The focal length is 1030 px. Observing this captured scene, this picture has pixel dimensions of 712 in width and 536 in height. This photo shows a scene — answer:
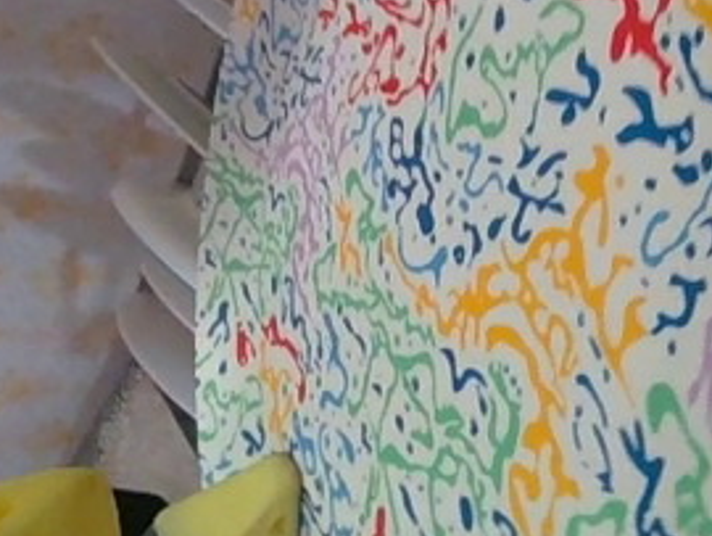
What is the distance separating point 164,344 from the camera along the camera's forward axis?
1.896 feet

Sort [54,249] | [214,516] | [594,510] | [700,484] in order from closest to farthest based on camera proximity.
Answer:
[700,484] → [594,510] → [214,516] → [54,249]

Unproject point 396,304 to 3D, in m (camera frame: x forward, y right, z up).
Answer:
(0.220, 0.009, -0.007)

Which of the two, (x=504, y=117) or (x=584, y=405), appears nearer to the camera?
(x=584, y=405)

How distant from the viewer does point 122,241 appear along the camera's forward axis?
866 millimetres

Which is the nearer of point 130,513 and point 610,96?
point 610,96

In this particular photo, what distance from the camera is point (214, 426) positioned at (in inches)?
12.87

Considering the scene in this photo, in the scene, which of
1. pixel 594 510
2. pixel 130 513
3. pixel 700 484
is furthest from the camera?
pixel 130 513

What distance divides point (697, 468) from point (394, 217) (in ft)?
0.34

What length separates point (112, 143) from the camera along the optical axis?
2.573ft

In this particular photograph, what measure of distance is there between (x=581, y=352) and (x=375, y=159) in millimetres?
89

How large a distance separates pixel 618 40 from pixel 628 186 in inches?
0.86

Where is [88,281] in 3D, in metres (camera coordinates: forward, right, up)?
(0.886, -0.215, -0.008)

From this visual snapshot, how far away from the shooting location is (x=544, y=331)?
16.8cm

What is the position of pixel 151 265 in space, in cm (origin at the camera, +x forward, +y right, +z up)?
(58.2, -10.9, 0.3)

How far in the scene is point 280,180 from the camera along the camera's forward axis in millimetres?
296

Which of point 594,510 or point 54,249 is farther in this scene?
point 54,249

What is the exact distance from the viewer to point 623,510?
14.8 cm

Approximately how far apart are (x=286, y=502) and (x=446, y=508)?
80mm

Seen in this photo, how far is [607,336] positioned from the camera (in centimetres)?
15.1

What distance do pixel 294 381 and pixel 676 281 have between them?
0.16 m

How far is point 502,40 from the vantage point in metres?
0.18

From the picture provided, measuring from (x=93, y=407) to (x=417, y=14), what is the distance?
851mm
